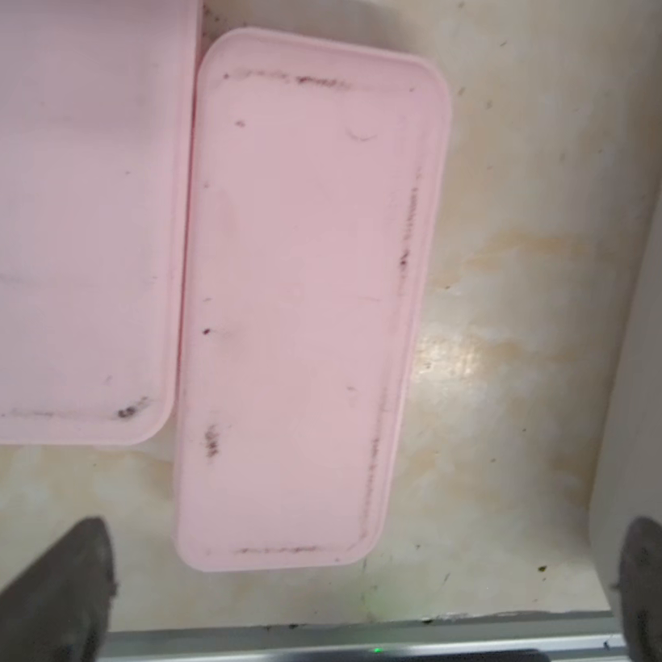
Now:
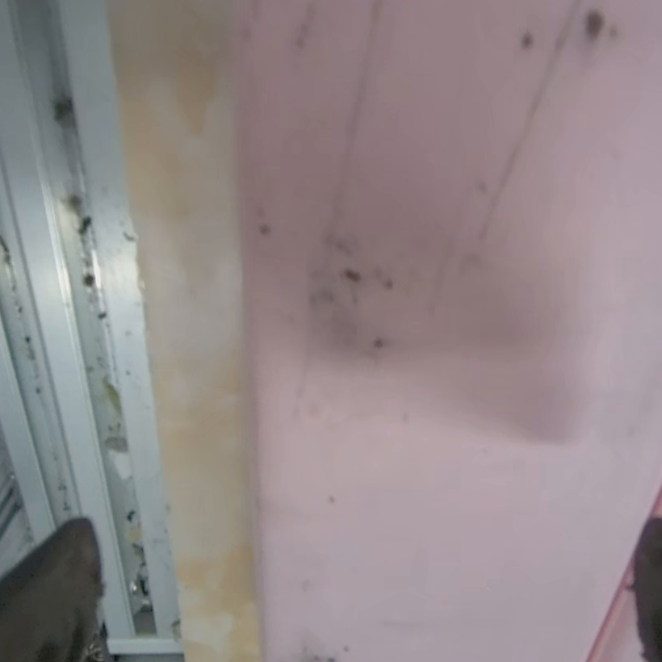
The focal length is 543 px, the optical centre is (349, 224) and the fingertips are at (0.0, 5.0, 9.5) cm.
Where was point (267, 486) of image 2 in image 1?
out of view
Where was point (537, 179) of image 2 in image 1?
out of view
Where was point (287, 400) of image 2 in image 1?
out of view
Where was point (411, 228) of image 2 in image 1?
out of view
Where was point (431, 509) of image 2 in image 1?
[12, 149]
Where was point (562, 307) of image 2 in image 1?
out of view
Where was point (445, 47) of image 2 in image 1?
out of view
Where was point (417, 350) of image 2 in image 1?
out of view
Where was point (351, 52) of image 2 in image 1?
out of view
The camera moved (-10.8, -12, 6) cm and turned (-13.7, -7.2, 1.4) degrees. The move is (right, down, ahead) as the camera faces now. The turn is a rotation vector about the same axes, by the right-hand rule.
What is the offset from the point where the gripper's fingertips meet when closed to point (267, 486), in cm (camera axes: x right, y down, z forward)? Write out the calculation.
Same point in image 1: out of view, so can't triangulate
Estimated depth ≈ 11.7 cm
Right of the camera ≈ -1.8 cm
Down from the camera ≈ 5.3 cm
From the fingertips = (right, down, depth) - fingertips = (-1.8, 5.3, 11.7) - (0.0, 5.0, 9.5) = (-1.8, 0.3, 2.2) cm
Would the fingertips close on that exact spot? no
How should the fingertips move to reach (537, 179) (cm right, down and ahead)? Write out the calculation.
Same point in image 1: out of view, so can't triangulate
Estimated depth ≈ 8.8 cm
Right of the camera = (x - centre x) × depth / focal length = (537 - 349) × 8.8 / 543 = 3.0 cm
Down from the camera = (y - centre y) × depth / focal length = (179 - 224) × 8.8 / 543 = -0.7 cm
From the fingertips = (right, down, depth) - fingertips = (3.0, -0.7, 8.8) - (0.0, 5.0, 9.5) = (3.0, -5.7, -0.7) cm
Would the fingertips close on that exact spot? no
